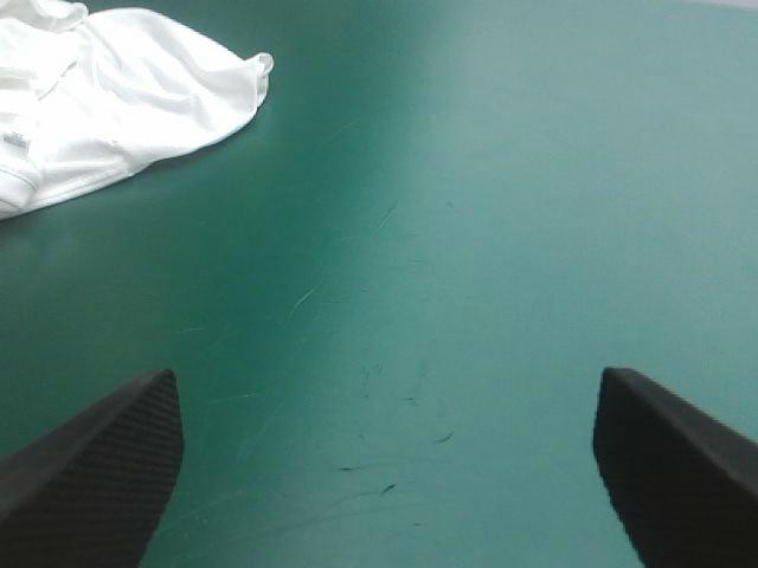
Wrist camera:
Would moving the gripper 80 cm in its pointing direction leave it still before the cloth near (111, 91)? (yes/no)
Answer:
No
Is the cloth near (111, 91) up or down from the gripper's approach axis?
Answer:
Shift up.
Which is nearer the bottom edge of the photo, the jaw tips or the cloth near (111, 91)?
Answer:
The jaw tips are nearer the bottom of the photo than the cloth near (111, 91).
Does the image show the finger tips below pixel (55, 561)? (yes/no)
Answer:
No.
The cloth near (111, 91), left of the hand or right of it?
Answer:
That's left.
